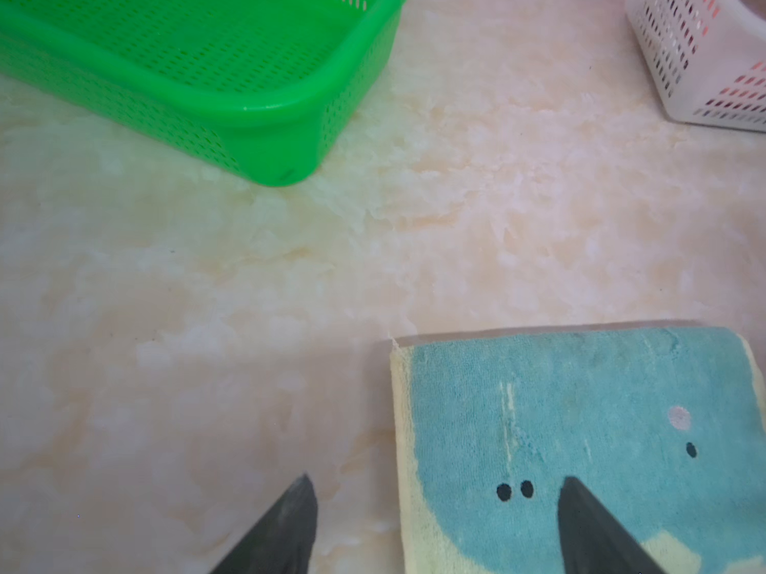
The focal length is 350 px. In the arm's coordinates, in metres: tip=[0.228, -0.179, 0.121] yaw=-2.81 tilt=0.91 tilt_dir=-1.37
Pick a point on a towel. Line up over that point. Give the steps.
Towel: at (636, 410)
Spot straight below the gripper: (399, 485)
Offset right in the image ~ 0.154 m
Offset up in the image ~ 0.038 m
Image right, in the arm's axes = (cos(yaw), sin(yaw)) = (cos(-2.81), sin(-2.81)) = (-0.946, -0.326)
Image up, in the arm's axes = (-sin(yaw), cos(yaw)) = (0.326, -0.946)
Move = offset right * image right + offset up * image up = 0.154 * (-0.946, -0.326) + 0.038 * (0.326, -0.946) = (-0.133, -0.086) m
Goal = tip + move = (0.228, -0.179) + (-0.133, -0.086) = (0.095, -0.265) m
Length of the move = sqrt((-0.133)**2 + (-0.086)**2) = 0.158 m
Lined up before the move (within 0.02 m)? 0.158 >= 0.02, so no
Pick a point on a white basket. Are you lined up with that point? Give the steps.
White basket: at (745, 73)
Spot straight below the gripper: (399, 485)
Offset right in the image ~ 0.284 m
Offset up in the image ~ 0.294 m
Image right, in the arm's axes = (cos(yaw), sin(yaw)) = (cos(-2.81), sin(-2.81)) = (-0.946, -0.326)
Image up, in the arm's axes = (-sin(yaw), cos(yaw)) = (0.326, -0.946)
Move = offset right * image right + offset up * image up = 0.284 * (-0.946, -0.326) + 0.294 * (0.326, -0.946) = (-0.173, -0.371) m
Goal = tip + move = (0.228, -0.179) + (-0.173, -0.371) = (0.055, -0.550) m
Length of the move = sqrt((-0.173)**2 + (-0.371)**2) = 0.409 m
Lined up (within 0.02 m)? 0.409 >= 0.02, so no
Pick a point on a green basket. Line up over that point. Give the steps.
Green basket: at (243, 77)
Spot straight below the gripper: (399, 485)
Offset right in the image ~ -0.139 m
Offset up in the image ~ 0.288 m
Image right, in the arm's axes = (cos(yaw), sin(yaw)) = (cos(-2.81), sin(-2.81)) = (-0.946, -0.326)
Image up, in the arm's axes = (-sin(yaw), cos(yaw)) = (0.326, -0.946)
Move = offset right * image right + offset up * image up = -0.139 * (-0.946, -0.326) + 0.288 * (0.326, -0.946) = (0.225, -0.227) m
Goal = tip + move = (0.228, -0.179) + (0.225, -0.227) = (0.453, -0.406) m
Length of the move = sqrt(0.225**2 + (-0.227)**2) = 0.320 m
Lined up before the move (within 0.02 m)? 0.320 >= 0.02, so no
